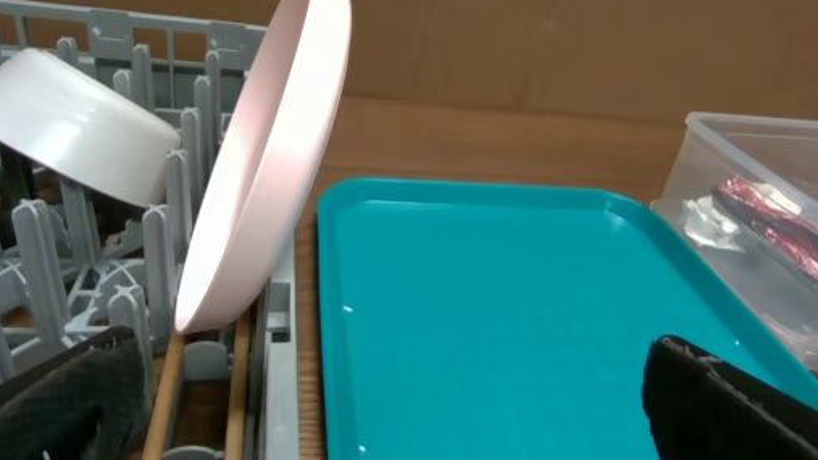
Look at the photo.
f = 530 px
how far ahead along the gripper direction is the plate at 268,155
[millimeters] The plate at 268,155 lies ahead of the gripper tips, along the gripper axis, by 81 mm.
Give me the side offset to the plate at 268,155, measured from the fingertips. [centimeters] To line the gripper up with the plate at 268,155, it needs to move 4.0 cm to the left.
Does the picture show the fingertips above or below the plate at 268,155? The fingertips appear below the plate at 268,155 in the picture.
